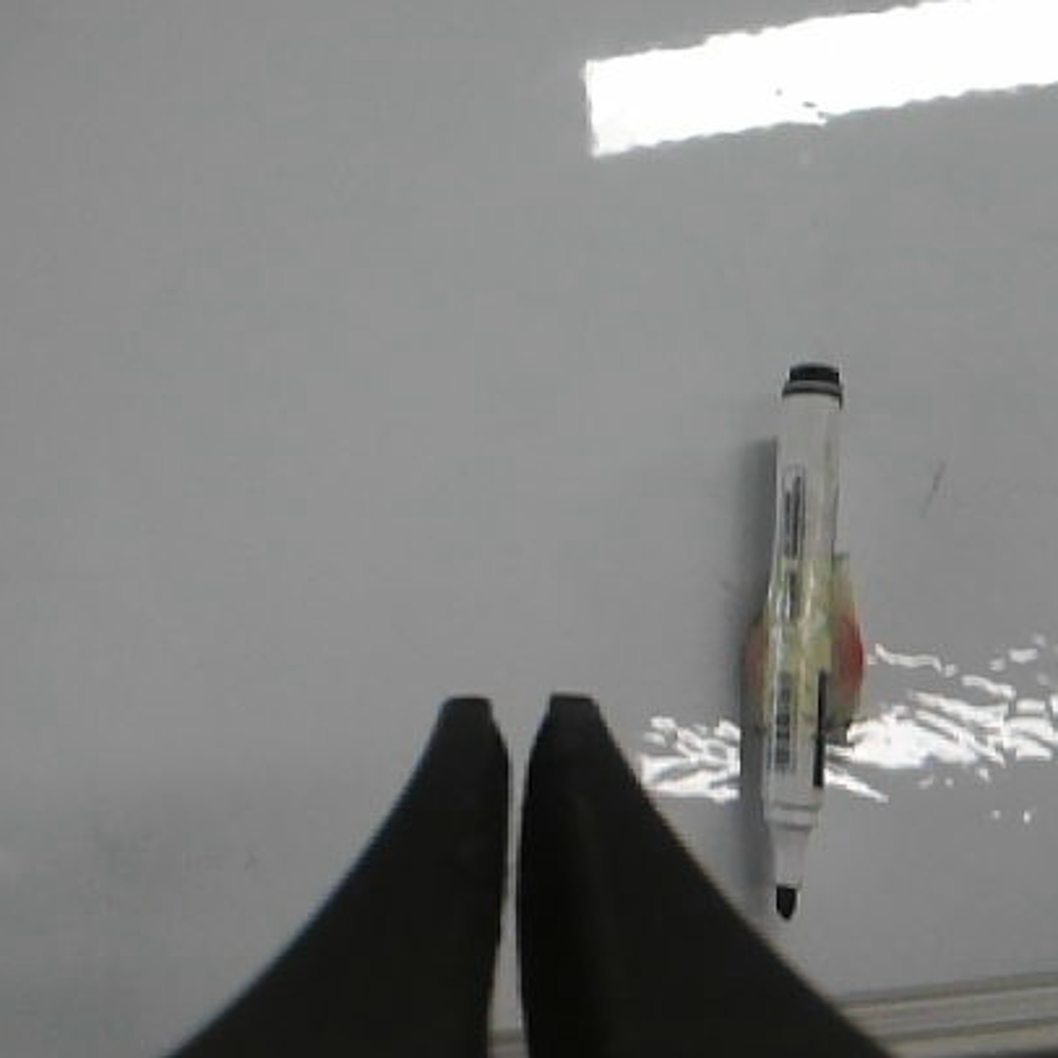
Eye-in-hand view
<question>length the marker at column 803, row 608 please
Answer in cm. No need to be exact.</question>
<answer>14 centimeters</answer>
